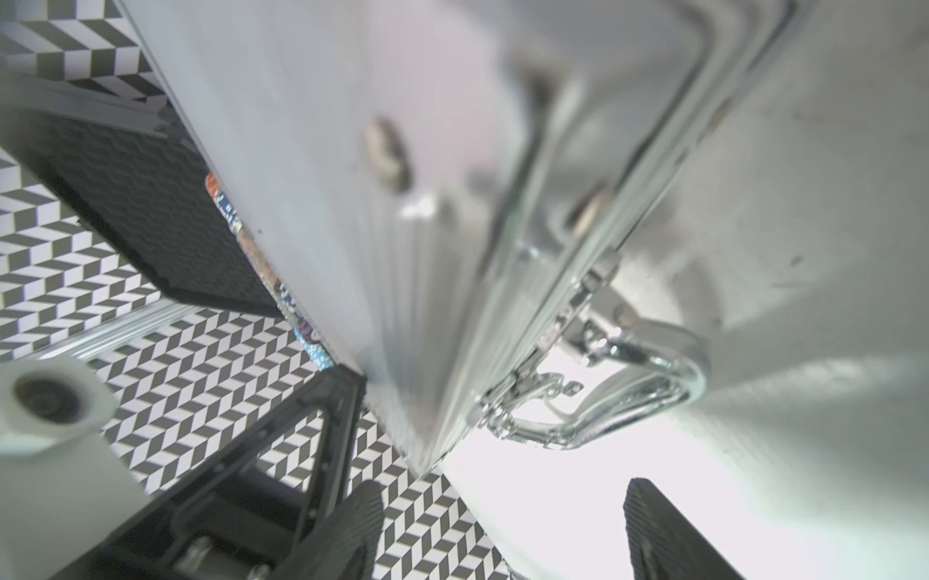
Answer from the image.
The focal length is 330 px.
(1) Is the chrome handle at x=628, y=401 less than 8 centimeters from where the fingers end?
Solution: yes
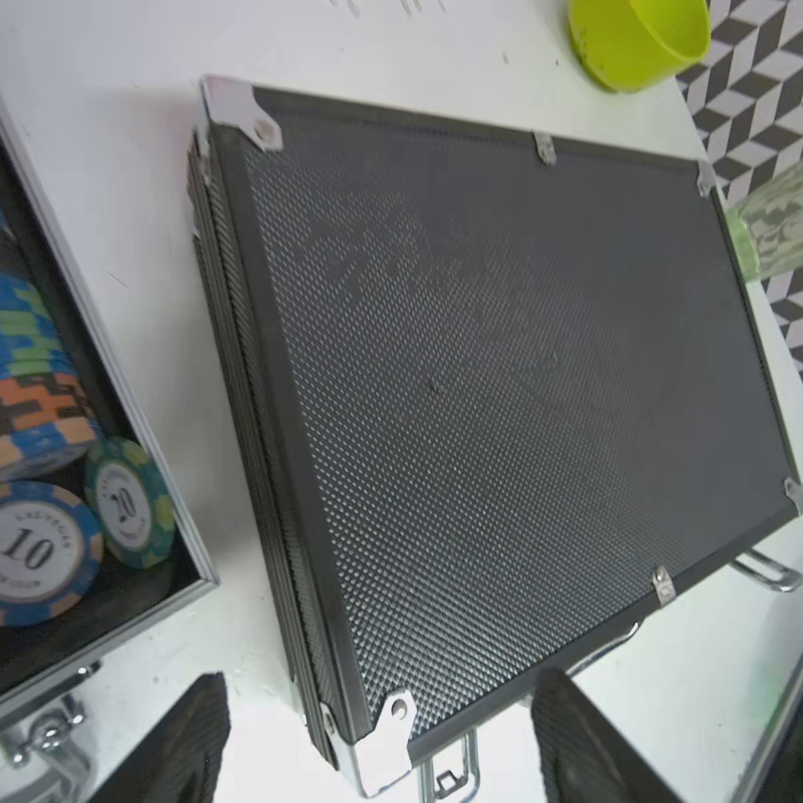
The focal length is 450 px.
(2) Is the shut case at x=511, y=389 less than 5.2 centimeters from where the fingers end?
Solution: no
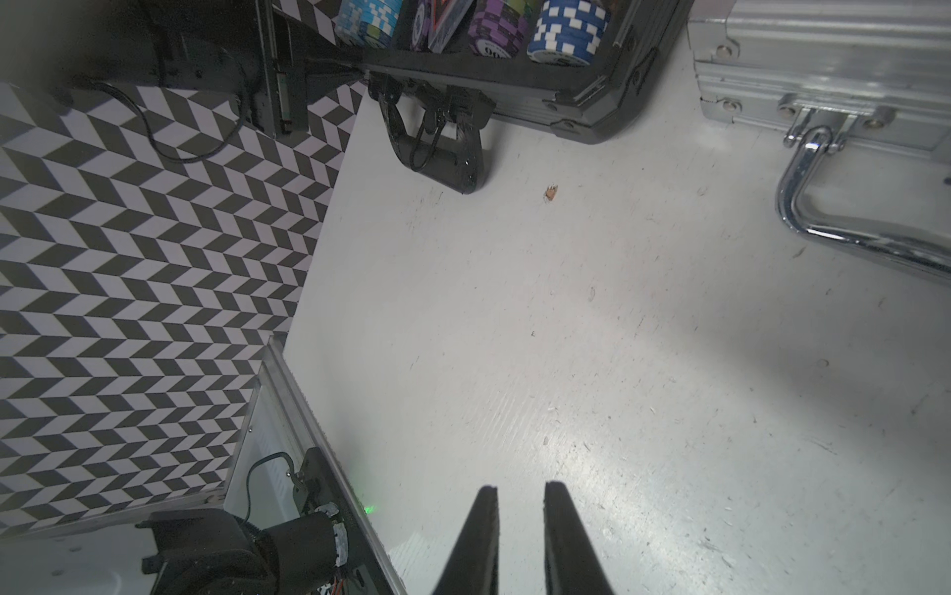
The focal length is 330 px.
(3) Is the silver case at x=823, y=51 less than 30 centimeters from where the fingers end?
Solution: yes
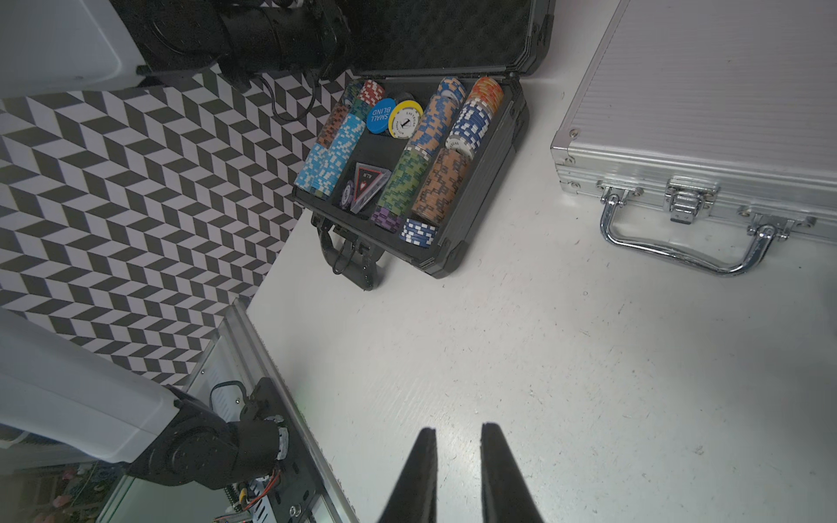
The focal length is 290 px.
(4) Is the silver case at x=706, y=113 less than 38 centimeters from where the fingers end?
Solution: yes
